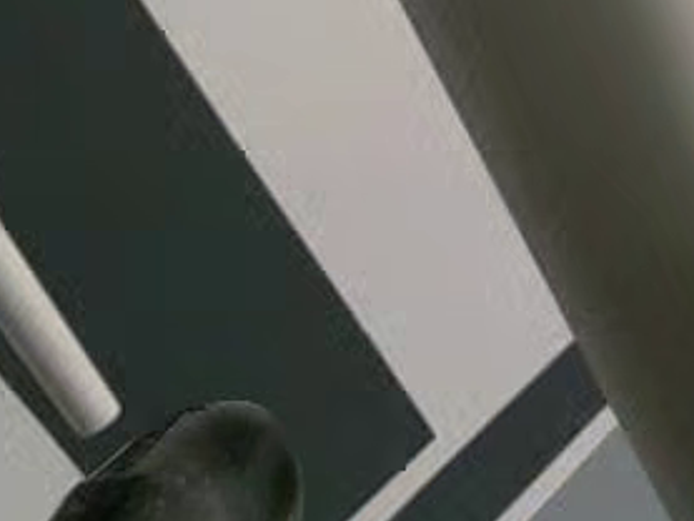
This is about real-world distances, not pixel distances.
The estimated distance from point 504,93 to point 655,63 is thirteen millimetres.
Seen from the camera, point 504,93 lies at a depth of eighty-four millimetres.
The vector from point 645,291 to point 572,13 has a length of twenty-five millimetres.
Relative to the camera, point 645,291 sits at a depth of eighty-seven millimetres.
